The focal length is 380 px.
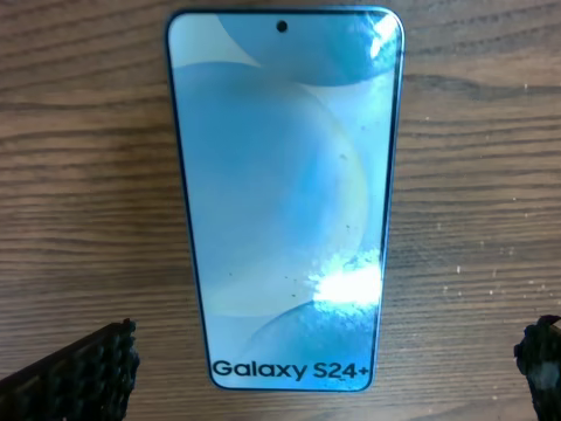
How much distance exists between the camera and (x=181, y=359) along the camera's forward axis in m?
0.186

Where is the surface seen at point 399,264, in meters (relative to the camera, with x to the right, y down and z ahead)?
(0.050, 0.023, 0.155)

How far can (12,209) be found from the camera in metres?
0.162

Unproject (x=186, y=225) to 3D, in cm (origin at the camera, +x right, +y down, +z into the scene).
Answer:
(-3.7, 0.6, 15.7)

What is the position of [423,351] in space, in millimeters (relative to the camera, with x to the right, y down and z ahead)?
(67, 66, 171)

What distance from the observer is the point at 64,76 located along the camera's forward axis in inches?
5.46

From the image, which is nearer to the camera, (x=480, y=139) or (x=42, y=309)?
(x=480, y=139)

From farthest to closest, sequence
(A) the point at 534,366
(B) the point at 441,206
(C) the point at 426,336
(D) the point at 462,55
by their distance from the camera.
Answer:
(C) the point at 426,336, (B) the point at 441,206, (D) the point at 462,55, (A) the point at 534,366

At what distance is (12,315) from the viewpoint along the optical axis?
18.4cm

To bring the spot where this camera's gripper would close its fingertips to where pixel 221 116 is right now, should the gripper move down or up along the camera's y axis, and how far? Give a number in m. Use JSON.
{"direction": "up", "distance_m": 0.065}

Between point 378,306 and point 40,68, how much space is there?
0.495 feet

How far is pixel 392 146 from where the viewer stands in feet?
0.413

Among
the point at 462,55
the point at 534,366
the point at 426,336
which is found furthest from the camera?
the point at 426,336

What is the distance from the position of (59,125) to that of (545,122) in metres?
0.176

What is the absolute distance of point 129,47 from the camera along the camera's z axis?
133 mm

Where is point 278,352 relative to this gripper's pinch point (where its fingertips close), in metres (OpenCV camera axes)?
(-0.009, 0.027, 0.069)

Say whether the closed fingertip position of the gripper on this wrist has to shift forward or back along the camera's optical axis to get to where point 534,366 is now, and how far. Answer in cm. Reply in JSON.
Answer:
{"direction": "back", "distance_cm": 1.7}

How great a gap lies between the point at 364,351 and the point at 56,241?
13.7 centimetres

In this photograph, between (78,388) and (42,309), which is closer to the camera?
(78,388)

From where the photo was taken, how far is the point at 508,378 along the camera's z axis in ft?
0.569

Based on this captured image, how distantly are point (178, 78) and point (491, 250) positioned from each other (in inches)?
5.31

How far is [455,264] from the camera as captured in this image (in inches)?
5.99

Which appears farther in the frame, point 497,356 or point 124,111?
point 497,356

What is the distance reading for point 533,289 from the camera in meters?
0.153

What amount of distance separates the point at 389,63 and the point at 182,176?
3.15 inches

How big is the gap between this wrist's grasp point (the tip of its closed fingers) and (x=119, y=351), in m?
0.047

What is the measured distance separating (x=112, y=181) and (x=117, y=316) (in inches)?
2.56
